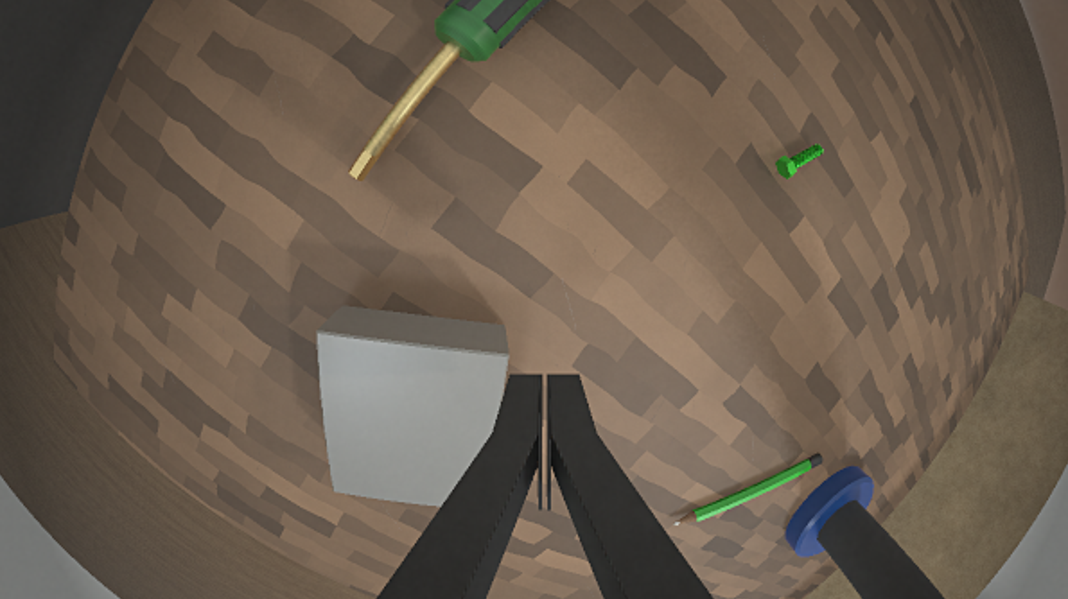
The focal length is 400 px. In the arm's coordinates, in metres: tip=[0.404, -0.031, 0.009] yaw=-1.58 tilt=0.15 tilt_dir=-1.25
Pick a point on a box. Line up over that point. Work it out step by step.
Box: at (406, 400)
Going straight down, the gripper lands at: (526, 326)
Offset right in the picture ~ -0.046 m
Offset up in the picture ~ -0.014 m
Picture right, in the arm's axes = (cos(yaw), sin(yaw)) = (cos(-1.58), sin(-1.58)) = (-0.009, -1.000)
Picture up, in the arm's axes = (-sin(yaw), cos(yaw)) = (1.000, -0.009)
Move = offset right * picture right + offset up * picture up = -0.046 * (-0.009, -1.000) + (-0.014) * (1.000, -0.009) = (-0.014, 0.046) m
Target = tip + move = (0.404, -0.031) + (-0.014, 0.046) = (0.390, 0.015) m
Length of the move = sqrt((-0.014)**2 + 0.046**2) = 0.048 m
Lined up before moving (within 0.02 m)? 0.048 >= 0.02, so no
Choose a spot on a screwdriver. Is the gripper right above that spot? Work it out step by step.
Screwdriver: at (474, 29)
Going straight down, the gripper lands at: (526, 326)
Offset right in the picture ~ -0.018 m
Offset up in the picture ~ 0.110 m
Picture right, in the arm's axes = (cos(yaw), sin(yaw)) = (cos(-1.58), sin(-1.58)) = (-0.009, -1.000)
Picture up, in the arm's axes = (-sin(yaw), cos(yaw)) = (1.000, -0.009)
Move = offset right * picture right + offset up * picture up = -0.018 * (-0.009, -1.000) + 0.110 * (1.000, -0.009) = (0.110, 0.017) m
Target = tip + move = (0.404, -0.031) + (0.110, 0.017) = (0.514, -0.014) m
Length of the move = sqrt(0.110**2 + 0.017**2) = 0.111 m
Lined up (within 0.02 m)? 0.111 >= 0.02, so no
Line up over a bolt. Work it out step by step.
Bolt: at (788, 165)
Going straight down, the gripper lands at: (526, 326)
Offset right in the picture ~ 0.116 m
Offset up in the picture ~ 0.073 m
Picture right, in the arm's axes = (cos(yaw), sin(yaw)) = (cos(-1.58), sin(-1.58)) = (-0.009, -1.000)
Picture up, in the arm's axes = (-sin(yaw), cos(yaw)) = (1.000, -0.009)
Move = offset right * picture right + offset up * picture up = 0.116 * (-0.009, -1.000) + 0.073 * (1.000, -0.009) = (0.072, -0.117) m
Target = tip + move = (0.404, -0.031) + (0.072, -0.117) = (0.476, -0.148) m
Length of the move = sqrt(0.072**2 + (-0.117)**2) = 0.137 m
Lined up before moving (within 0.02 m)? 0.137 >= 0.02, so no
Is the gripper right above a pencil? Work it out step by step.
Pencil: at (751, 490)
Going straight down, the gripper lands at: (526, 326)
Offset right in the picture ~ 0.140 m
Offset up in the picture ~ -0.119 m
Picture right, in the arm's axes = (cos(yaw), sin(yaw)) = (cos(-1.58), sin(-1.58)) = (-0.009, -1.000)
Picture up, in the arm's axes = (-sin(yaw), cos(yaw)) = (1.000, -0.009)
Move = offset right * picture right + offset up * picture up = 0.140 * (-0.009, -1.000) + (-0.119) * (1.000, -0.009) = (-0.120, -0.139) m
Target = tip + move = (0.404, -0.031) + (-0.120, -0.139) = (0.284, -0.170) m
Length of the move = sqrt((-0.120)**2 + (-0.139)**2) = 0.184 m
Lined up (within 0.02 m)? 0.184 >= 0.02, so no
